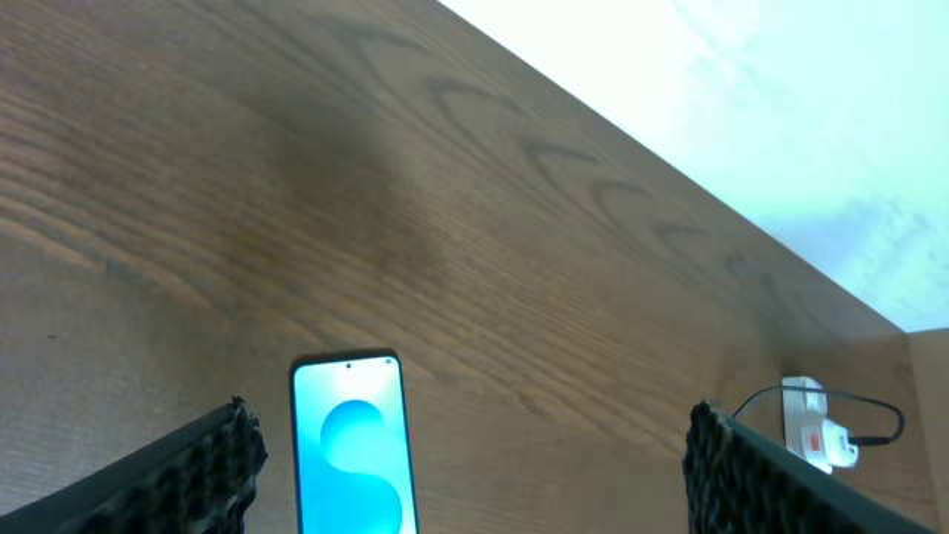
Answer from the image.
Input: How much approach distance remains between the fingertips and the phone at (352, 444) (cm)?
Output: 15.9 cm.
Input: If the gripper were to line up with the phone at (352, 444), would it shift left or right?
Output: Left.
